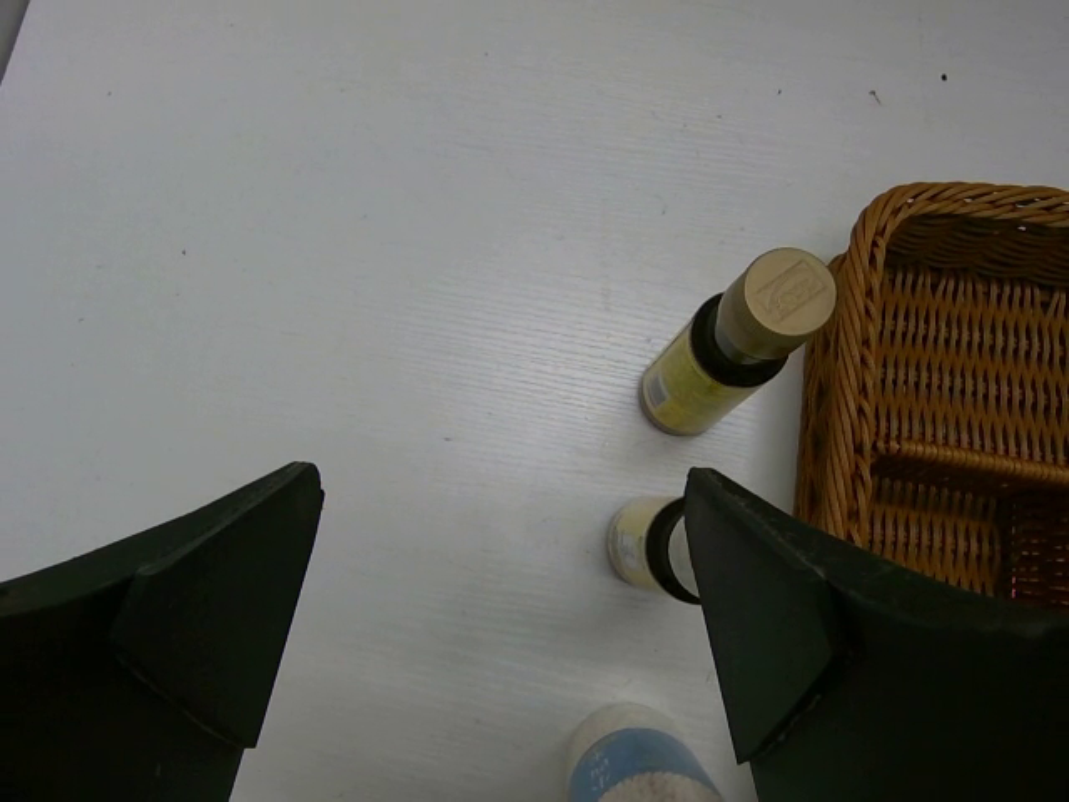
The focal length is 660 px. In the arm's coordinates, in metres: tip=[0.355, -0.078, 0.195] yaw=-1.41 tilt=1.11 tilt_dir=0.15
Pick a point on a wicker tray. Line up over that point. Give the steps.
Wicker tray: at (932, 455)
Where the gripper would land: (508, 524)
Gap right in the picture ≈ 0.176 m
Gap up in the picture ≈ 0.025 m
Picture right, in the arm's axes = (cos(yaw), sin(yaw)) = (cos(-1.41), sin(-1.41)) = (0.160, -0.987)
Picture up, in the arm's axes = (-sin(yaw), cos(yaw)) = (0.987, 0.160)
Move = gap right · picture right + gap up · picture up = 0.176 · (0.160, -0.987) + 0.025 · (0.987, 0.160) = (0.053, -0.170) m
New position = tip + move = (0.355, -0.078) + (0.053, -0.170) = (0.408, -0.248) m
Length of the move = √(0.053² + (-0.170)²) = 0.178 m
Lined up before moving (within 0.02 m)? 0.178 ≥ 0.02, so no
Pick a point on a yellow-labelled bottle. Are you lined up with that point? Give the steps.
Yellow-labelled bottle: at (732, 346)
Where the gripper would land: (508, 524)
Gap right in the picture ≈ 0.075 m
Gap up in the picture ≈ 0.052 m
Picture right, in the arm's axes = (cos(yaw), sin(yaw)) = (cos(-1.41), sin(-1.41)) = (0.160, -0.987)
Picture up, in the arm's axes = (-sin(yaw), cos(yaw)) = (0.987, 0.160)
Move = gap right · picture right + gap up · picture up = 0.075 · (0.160, -0.987) + 0.052 · (0.987, 0.160) = (0.063, -0.066) m
New position = tip + move = (0.355, -0.078) + (0.063, -0.066) = (0.418, -0.144) m
Length of the move = √(0.063² + (-0.066)²) = 0.091 m
Lined up (within 0.02 m)? 0.091 ≥ 0.02, so no
